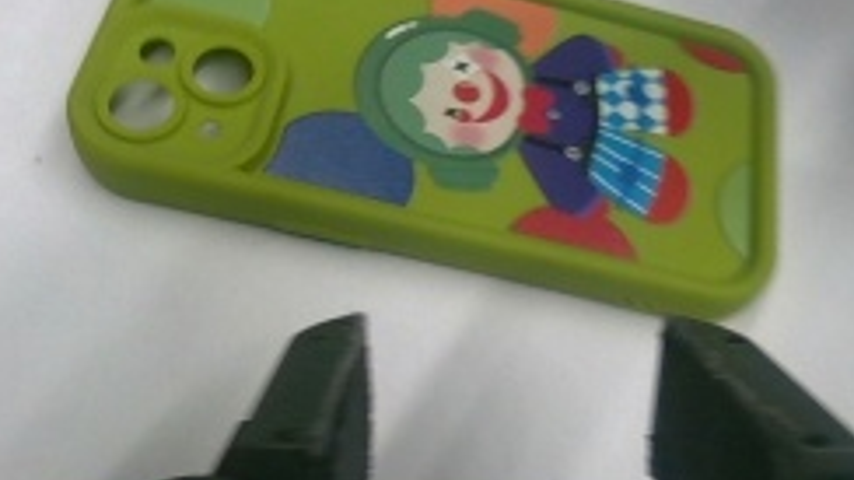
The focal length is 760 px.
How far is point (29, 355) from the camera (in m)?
0.144
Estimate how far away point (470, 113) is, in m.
0.167
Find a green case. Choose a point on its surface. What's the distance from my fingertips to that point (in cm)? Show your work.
Where the fingertips would meet: pixel (512, 380), depth ≈ 11.4 cm
Green case: pixel (358, 92), depth ≈ 16.4 cm
Ahead = object depth - fingertip depth = 16.4 - 11.4 = 5.0 cm
Right of the fingertips ≈ -2.9 cm
Down from the fingertips ≈ -5.9 cm
Distance = √(ahead² + right² + down²) = √(5.0² + (-2.9)² + (-5.9)²) = 8.3 cm
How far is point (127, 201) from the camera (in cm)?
15.8
